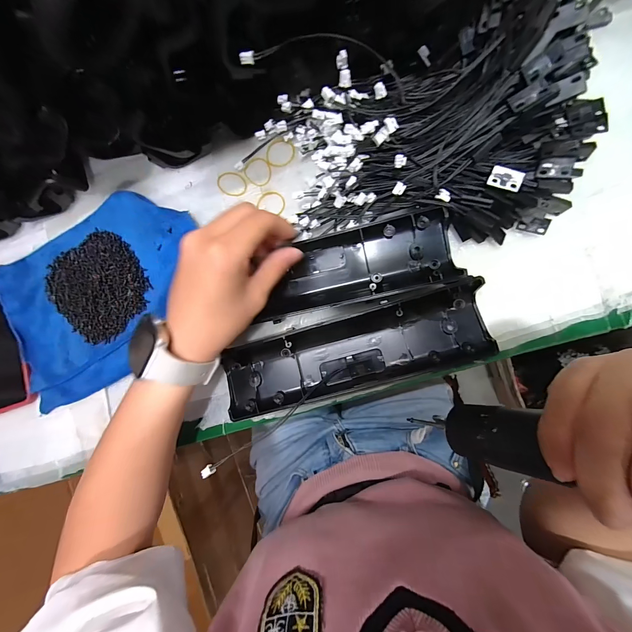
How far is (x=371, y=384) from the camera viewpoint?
28.5 centimetres

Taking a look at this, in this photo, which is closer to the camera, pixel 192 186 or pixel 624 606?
pixel 624 606

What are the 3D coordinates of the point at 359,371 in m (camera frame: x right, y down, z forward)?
(0.041, 0.052, 0.276)

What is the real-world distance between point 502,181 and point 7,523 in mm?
1196

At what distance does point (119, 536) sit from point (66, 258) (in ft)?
0.929

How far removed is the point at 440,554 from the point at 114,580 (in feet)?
0.752

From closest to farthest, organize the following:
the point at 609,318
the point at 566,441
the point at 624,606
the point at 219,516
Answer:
the point at 566,441
the point at 624,606
the point at 609,318
the point at 219,516

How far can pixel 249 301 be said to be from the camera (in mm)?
215

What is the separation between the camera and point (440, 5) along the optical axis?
0.212m

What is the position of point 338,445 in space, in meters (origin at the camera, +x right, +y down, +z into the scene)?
(0.031, 0.176, 0.401)

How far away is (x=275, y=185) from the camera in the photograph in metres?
0.306

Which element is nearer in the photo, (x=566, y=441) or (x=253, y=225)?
(x=566, y=441)

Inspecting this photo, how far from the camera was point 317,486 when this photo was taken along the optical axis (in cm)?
37.6

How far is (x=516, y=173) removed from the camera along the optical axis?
23.1cm

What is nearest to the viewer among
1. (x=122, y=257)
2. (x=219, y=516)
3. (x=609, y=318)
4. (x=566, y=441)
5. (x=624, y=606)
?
(x=566, y=441)

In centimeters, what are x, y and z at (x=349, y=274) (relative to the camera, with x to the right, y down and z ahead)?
(3.3, -4.1, 28.5)

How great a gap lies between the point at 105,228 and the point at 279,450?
0.388m

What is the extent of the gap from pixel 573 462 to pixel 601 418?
0.070 feet

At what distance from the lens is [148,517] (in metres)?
0.252

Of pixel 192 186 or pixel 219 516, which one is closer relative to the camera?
pixel 192 186

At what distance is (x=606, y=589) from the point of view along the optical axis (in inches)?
7.79

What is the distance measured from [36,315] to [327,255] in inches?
13.00

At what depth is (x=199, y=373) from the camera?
0.218 metres
